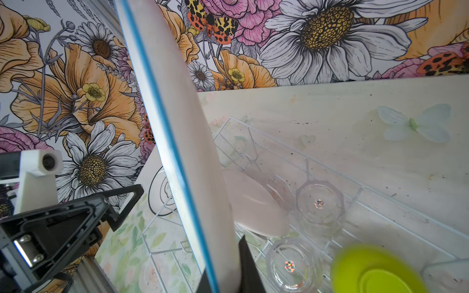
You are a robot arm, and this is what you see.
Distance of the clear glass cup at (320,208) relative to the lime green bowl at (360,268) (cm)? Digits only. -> 8.3
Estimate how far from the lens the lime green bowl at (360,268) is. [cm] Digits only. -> 21.8
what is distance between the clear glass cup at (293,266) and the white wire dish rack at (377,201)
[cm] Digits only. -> 20.7
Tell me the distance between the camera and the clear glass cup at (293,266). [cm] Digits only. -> 22.3
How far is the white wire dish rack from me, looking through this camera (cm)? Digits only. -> 29.8
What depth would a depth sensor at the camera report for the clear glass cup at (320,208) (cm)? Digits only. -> 23.9
